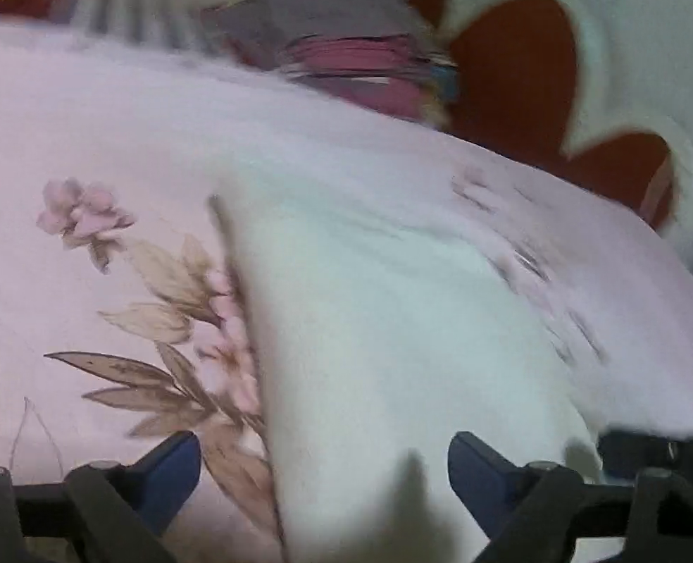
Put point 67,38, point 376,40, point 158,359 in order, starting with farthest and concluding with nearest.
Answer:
1. point 376,40
2. point 67,38
3. point 158,359

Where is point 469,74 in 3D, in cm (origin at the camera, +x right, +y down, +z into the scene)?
(38.3, -64.7, 151.6)

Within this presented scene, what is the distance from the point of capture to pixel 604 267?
23.66 inches

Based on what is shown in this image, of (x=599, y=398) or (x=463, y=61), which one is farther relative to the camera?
(x=463, y=61)

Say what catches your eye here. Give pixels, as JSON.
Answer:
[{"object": "pale mint folded cloth", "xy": [397, 347]}]

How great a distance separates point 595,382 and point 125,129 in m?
0.387

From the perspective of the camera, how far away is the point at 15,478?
0.430ft

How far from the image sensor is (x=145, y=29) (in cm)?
118.8

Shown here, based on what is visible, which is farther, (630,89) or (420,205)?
(630,89)

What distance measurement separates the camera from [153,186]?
0.273 meters

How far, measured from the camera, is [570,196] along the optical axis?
75.2 centimetres

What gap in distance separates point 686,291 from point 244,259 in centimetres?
81.8

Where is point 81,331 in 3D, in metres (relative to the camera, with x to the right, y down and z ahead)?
(-0.103, 0.018, 0.185)

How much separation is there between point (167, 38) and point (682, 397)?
133.7cm

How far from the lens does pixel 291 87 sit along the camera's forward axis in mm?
490

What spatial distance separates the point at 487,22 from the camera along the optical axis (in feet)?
4.822

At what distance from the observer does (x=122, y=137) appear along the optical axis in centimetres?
29.3

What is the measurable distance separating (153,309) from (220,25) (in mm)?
1508
